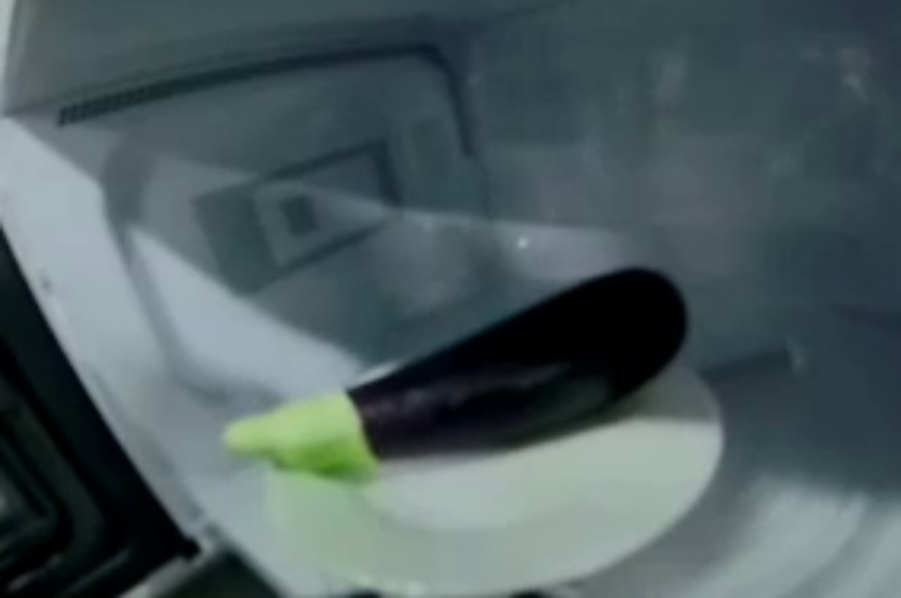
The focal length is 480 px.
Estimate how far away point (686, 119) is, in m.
0.213
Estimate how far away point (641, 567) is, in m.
0.121
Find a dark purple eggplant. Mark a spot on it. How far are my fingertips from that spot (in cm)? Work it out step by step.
Where the fingertips would meet: at (409, 594), depth ≈ 10.7 cm
Dark purple eggplant: at (514, 386), depth ≈ 14.3 cm
Forward = object depth - fingertip depth = 14.3 - 10.7 = 3.6 cm
Right of the fingertips ≈ 3.0 cm
Down from the fingertips ≈ -4.8 cm
Distance = √(forward² + right² + down²) = √(3.6² + 3.0² + (-4.8)²) = 6.7 cm
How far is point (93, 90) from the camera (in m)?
0.136
